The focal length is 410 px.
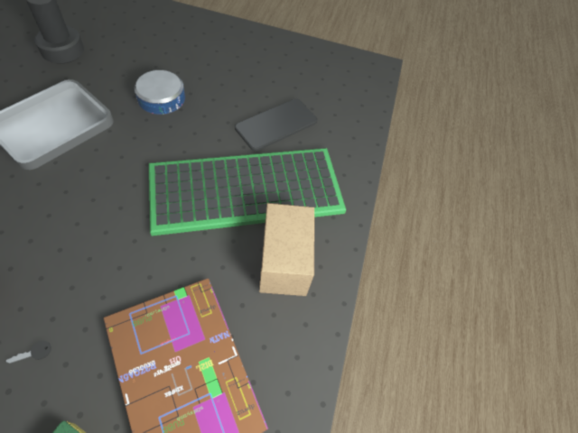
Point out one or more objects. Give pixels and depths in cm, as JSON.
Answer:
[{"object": "book", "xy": [181, 366], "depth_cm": 50.1}, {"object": "key", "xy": [34, 352], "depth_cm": 50.3}, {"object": "box", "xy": [288, 250], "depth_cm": 53.3}, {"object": "can", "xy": [160, 92], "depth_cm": 71.6}]

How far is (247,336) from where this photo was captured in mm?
542

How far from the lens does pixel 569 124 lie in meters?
1.975

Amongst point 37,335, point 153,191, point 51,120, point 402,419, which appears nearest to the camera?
point 37,335

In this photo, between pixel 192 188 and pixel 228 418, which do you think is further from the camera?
pixel 192 188

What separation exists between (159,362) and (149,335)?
37mm

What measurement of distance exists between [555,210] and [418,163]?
0.586 m

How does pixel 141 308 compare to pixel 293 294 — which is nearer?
pixel 141 308

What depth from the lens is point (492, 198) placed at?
1681 millimetres

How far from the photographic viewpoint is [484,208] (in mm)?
1650

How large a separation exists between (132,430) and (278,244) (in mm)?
274

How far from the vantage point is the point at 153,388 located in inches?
19.08

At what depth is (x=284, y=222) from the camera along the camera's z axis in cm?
55.5

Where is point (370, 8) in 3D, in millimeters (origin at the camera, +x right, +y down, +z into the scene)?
(469, -1195, 2337)

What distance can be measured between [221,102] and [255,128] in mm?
96

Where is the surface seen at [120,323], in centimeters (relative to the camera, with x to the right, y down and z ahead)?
(-21.5, 13.7, 52.1)

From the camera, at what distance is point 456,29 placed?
2.310 m

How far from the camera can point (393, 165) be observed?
67.91 inches
